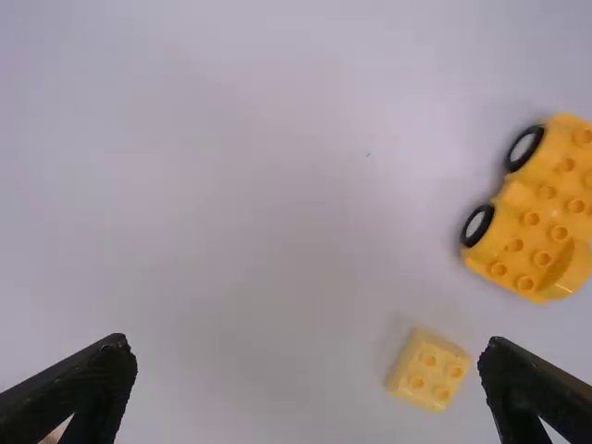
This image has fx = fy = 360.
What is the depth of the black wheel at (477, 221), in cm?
21.0
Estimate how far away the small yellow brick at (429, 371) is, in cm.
21.8
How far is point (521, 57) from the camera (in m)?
0.199
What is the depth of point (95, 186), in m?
0.250
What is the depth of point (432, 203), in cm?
21.9
